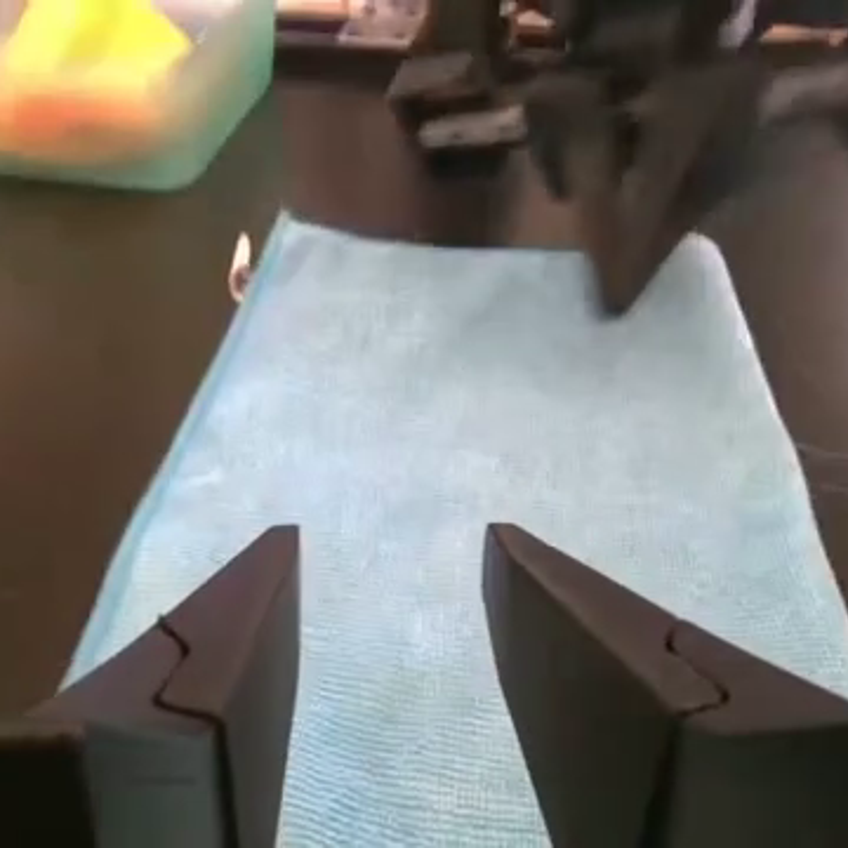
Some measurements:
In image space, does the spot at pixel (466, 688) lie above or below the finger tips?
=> Below
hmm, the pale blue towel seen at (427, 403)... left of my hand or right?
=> Right
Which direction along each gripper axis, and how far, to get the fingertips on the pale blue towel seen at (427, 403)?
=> Right: 1.0 inches; down: 1.2 inches; forward: 6.5 inches
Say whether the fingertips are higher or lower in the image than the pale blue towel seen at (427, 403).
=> Lower
